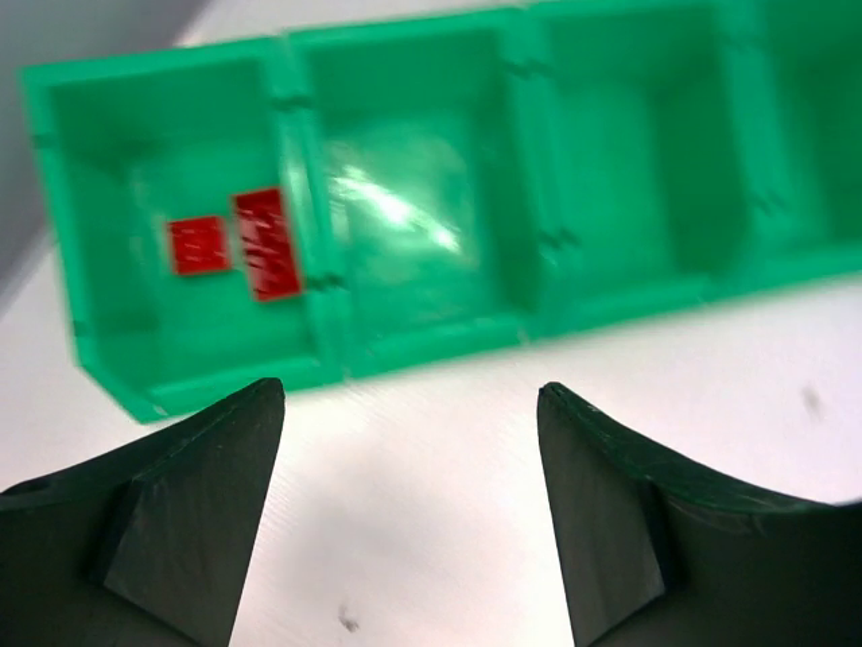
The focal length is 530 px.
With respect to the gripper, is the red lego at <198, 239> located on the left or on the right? left
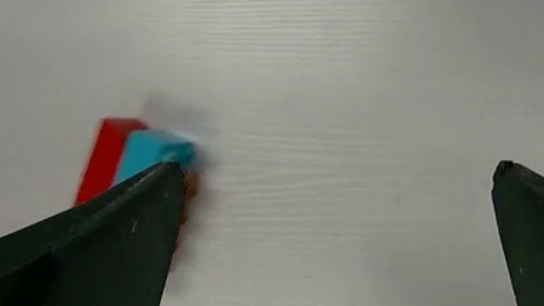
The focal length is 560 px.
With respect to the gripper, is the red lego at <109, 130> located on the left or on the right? left
